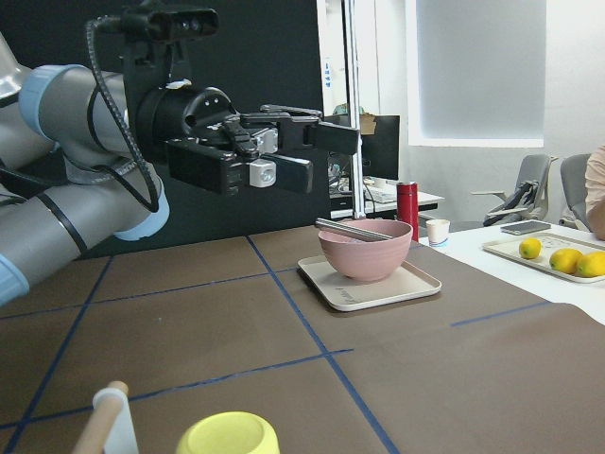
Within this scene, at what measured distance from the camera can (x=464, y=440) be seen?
0.446 metres

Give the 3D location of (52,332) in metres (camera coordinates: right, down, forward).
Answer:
(-0.457, 0.194, 0.794)

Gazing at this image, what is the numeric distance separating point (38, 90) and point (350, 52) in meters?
1.104

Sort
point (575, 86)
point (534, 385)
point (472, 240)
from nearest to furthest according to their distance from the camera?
1. point (534, 385)
2. point (472, 240)
3. point (575, 86)

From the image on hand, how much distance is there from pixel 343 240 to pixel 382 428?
517mm

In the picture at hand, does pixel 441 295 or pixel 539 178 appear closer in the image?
pixel 441 295

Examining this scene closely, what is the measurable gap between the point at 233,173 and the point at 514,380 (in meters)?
0.440

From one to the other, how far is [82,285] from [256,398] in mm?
692

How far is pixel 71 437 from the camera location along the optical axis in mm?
503

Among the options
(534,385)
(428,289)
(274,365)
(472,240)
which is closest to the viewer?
(534,385)

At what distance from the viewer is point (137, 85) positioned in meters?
0.344

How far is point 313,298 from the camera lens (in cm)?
84.1

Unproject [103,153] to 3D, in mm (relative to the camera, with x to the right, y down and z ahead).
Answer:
(-189, -68, 413)

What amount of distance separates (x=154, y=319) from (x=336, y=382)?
40.4cm

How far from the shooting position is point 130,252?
130.9 centimetres

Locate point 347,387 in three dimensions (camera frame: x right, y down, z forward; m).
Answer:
(0.055, 0.205, 0.554)

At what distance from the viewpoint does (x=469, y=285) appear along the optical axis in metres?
0.840

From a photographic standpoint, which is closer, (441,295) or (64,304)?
(441,295)

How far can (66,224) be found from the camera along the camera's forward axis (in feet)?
1.374

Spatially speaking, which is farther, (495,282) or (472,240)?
(472,240)

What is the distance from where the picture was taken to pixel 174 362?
65.0cm

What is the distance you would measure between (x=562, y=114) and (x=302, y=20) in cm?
219.3

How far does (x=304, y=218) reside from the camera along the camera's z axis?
146.7cm
